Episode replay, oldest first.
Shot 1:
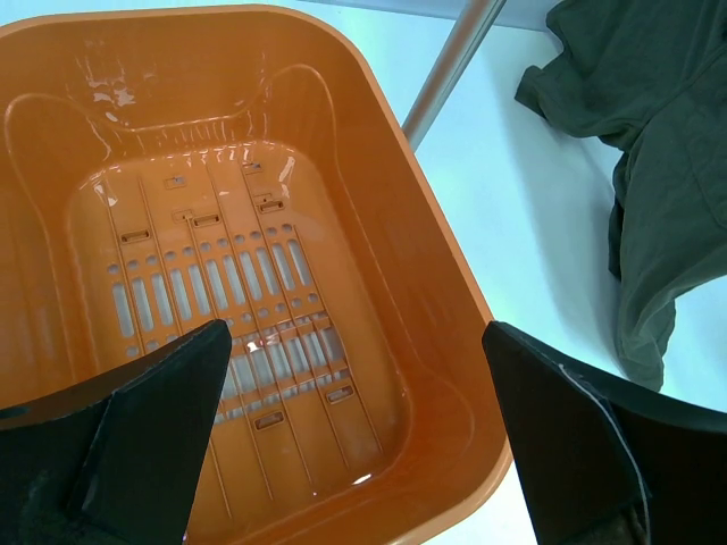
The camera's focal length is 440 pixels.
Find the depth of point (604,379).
Point (604,379) has a depth from the camera of 9.3 cm.
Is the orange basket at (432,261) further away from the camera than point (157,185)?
No
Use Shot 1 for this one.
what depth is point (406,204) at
From the look of it, point (406,204) is 33.2 cm from the camera.
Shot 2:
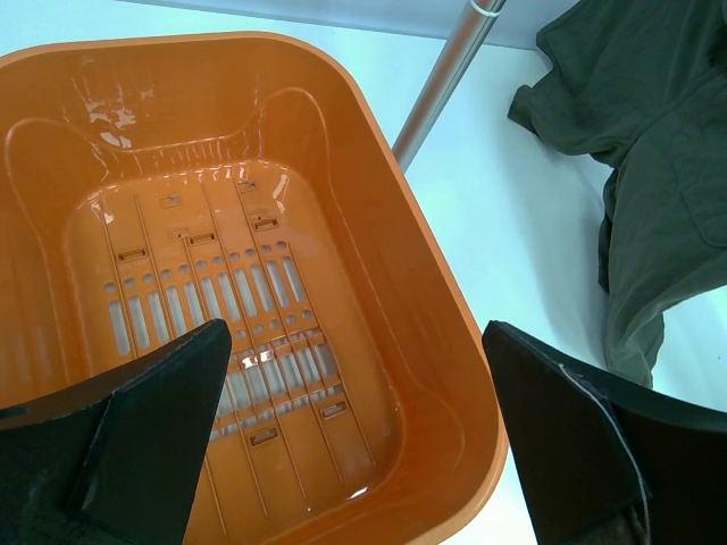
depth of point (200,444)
The picture puts point (200,444) at a depth of 12.3 cm.
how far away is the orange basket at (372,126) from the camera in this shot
From where the picture was taken, the orange basket at (372,126) is about 34.2 cm away.
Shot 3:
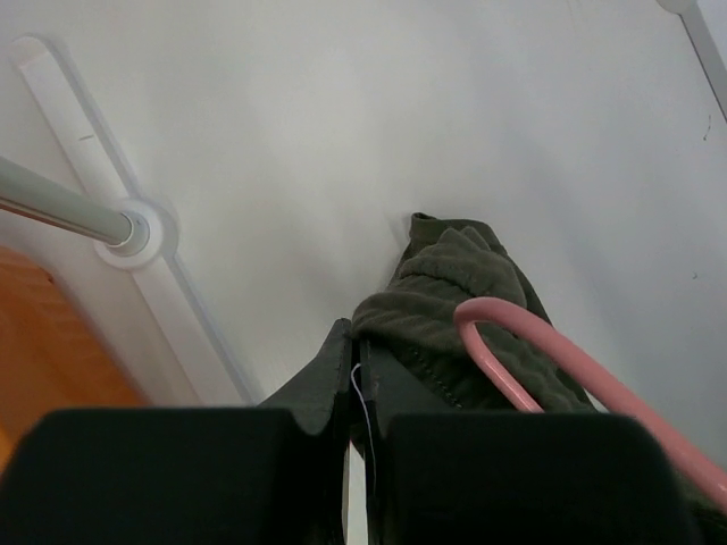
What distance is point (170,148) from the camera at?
The scene depth at point (170,148) is 37.4 cm.
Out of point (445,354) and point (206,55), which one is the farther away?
From the camera's viewpoint, the farther of point (445,354) and point (206,55) is point (206,55).
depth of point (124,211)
The depth of point (124,211) is 33.5 cm.
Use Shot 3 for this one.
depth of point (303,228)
Seen from the camera, point (303,228) lies at a depth of 37.0 cm.
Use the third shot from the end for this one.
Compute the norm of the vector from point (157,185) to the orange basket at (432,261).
From point (157,185) to the orange basket at (432,261) it is 28.0 cm.
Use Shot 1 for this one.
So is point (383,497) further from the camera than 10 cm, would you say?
Yes
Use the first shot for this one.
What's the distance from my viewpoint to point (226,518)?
From the lens, point (226,518) is about 33.3 cm away.
